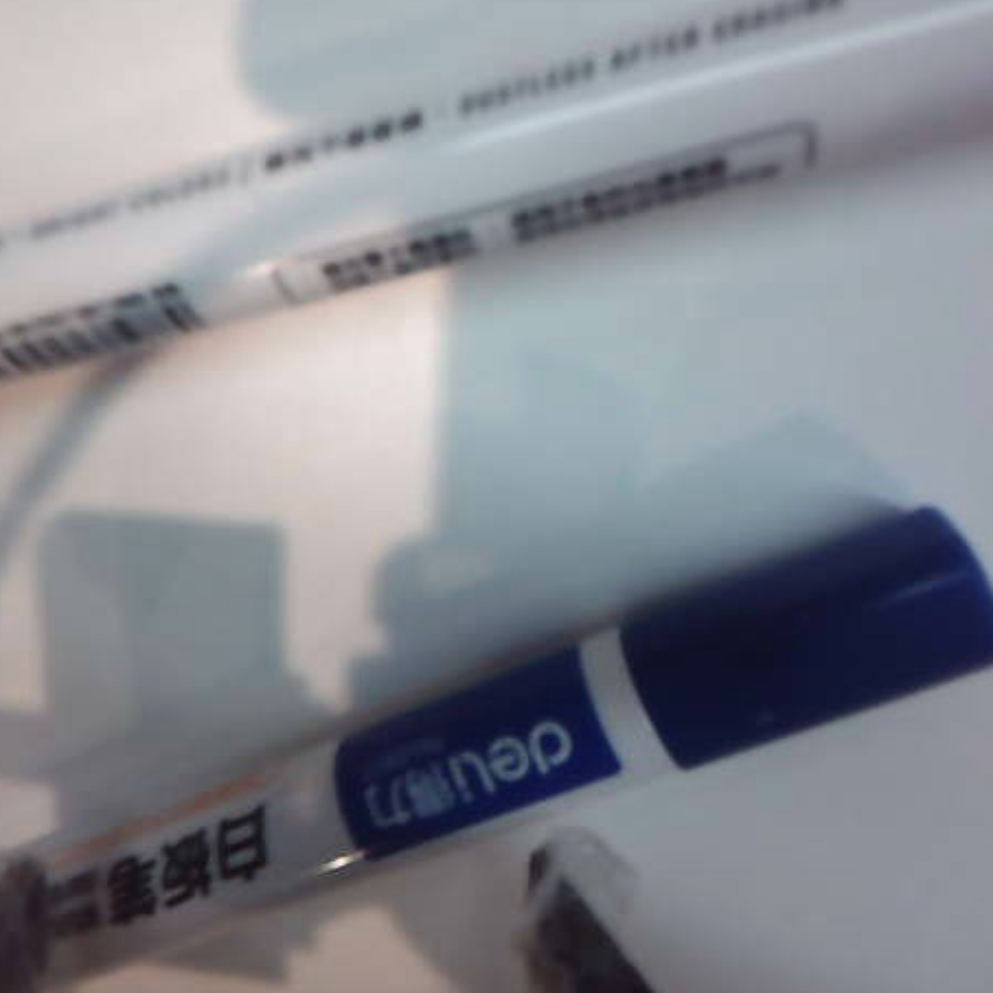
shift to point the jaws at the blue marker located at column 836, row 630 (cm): right 4.9, up 2.3
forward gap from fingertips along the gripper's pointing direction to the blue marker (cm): 0.8
